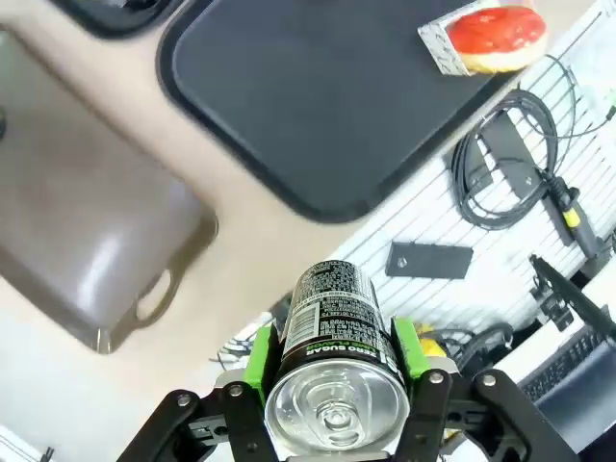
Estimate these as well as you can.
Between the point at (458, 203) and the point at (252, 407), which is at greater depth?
The point at (458, 203).
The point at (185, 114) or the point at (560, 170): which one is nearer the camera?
The point at (185, 114).
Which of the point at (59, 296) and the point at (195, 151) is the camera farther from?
The point at (59, 296).
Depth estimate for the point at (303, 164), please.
0.334 meters.
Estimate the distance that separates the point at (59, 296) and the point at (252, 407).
0.430 meters.
